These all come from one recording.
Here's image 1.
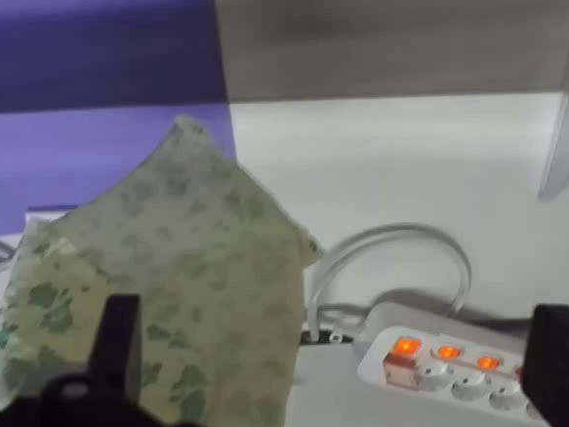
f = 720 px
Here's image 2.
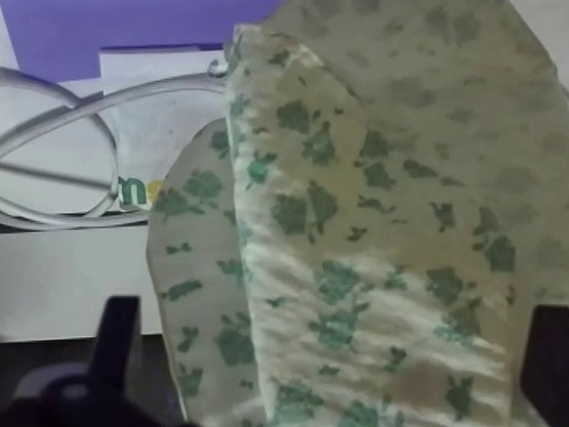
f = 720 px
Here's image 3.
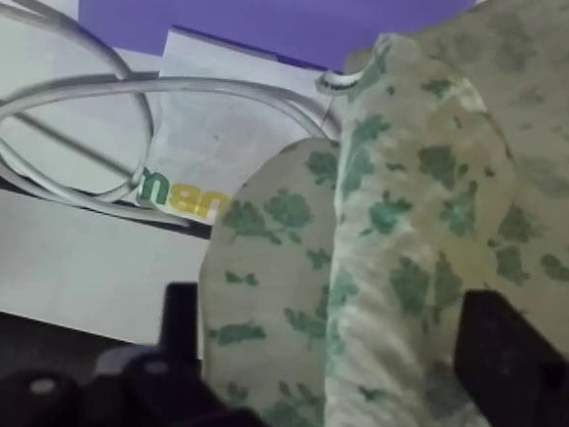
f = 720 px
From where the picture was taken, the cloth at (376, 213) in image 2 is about 248 mm away.
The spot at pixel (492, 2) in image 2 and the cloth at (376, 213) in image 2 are 140 mm apart.
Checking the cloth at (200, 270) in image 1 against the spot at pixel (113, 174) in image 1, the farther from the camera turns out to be the spot at pixel (113, 174) in image 1.
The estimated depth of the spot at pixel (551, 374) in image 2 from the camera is 156 mm.
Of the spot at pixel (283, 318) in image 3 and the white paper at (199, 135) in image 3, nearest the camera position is the spot at pixel (283, 318) in image 3.
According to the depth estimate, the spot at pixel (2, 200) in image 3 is 608 mm from the camera.
